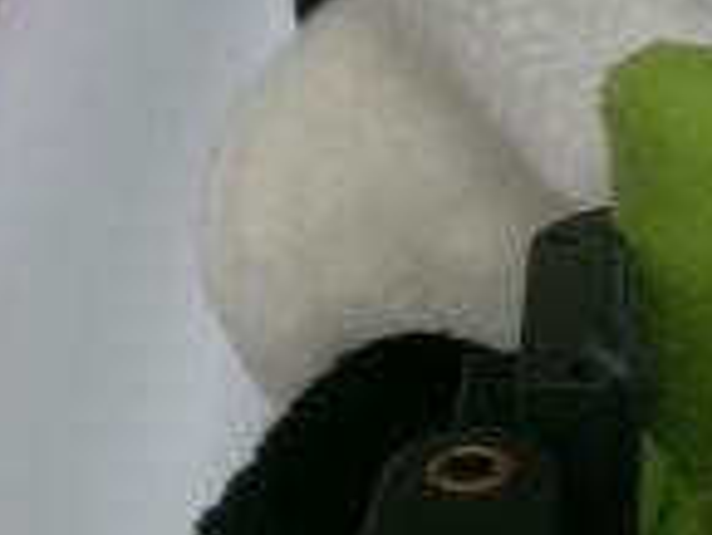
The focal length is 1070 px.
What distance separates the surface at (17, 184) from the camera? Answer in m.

~0.310 metres.

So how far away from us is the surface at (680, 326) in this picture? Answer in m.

~0.093 metres.

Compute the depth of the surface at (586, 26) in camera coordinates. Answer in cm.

~11.2 centimetres.

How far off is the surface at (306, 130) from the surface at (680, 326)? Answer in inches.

~3.3 inches.

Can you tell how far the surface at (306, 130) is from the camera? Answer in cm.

~16.4 centimetres.

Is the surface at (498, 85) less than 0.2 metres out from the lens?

Yes.

